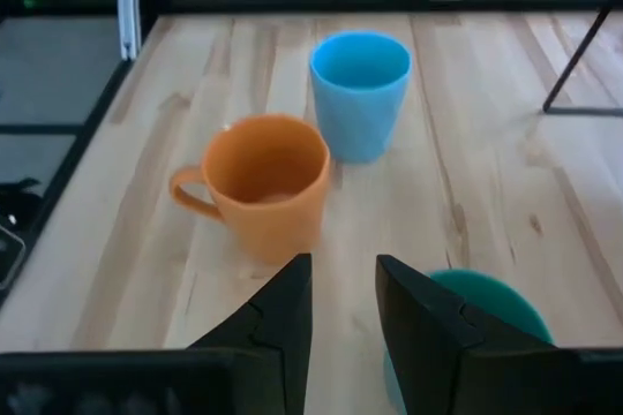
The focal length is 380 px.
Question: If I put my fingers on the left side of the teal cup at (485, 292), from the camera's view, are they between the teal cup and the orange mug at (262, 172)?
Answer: Yes

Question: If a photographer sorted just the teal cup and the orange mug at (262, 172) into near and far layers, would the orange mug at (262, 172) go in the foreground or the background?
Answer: The background

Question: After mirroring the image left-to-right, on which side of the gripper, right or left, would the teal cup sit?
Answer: Left

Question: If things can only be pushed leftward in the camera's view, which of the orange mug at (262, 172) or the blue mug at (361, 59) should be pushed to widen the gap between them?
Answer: The orange mug

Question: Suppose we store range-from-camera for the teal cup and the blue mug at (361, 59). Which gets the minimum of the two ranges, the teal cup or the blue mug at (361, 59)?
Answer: The teal cup

